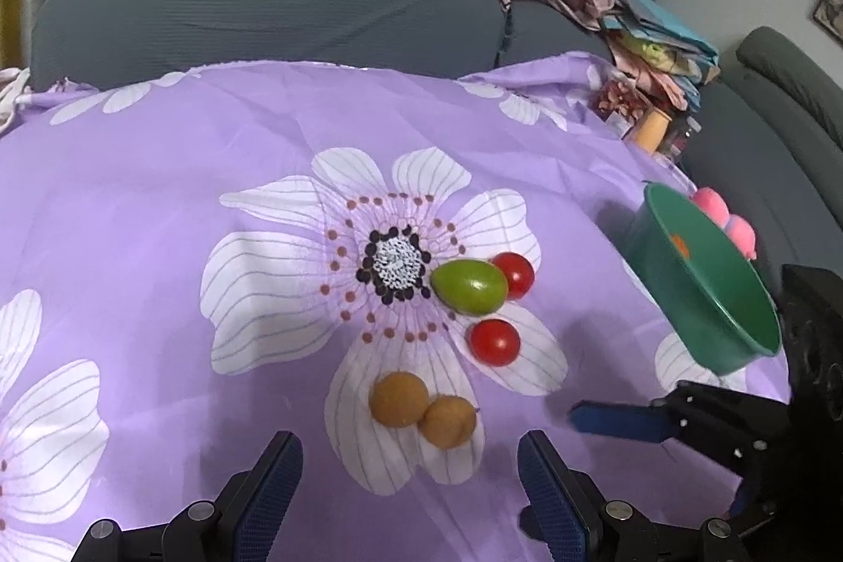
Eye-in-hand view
Which way does the green bowl @ (711, 295) travel if it's shoved inward, toward the photo's middle, left or right? Return JSON.
Answer:
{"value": "left"}
If the green bowl @ (711, 295) slid sideways at a constant speed, which way, right or left, would get it out of the photo later? Return JSON.
Answer:
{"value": "left"}
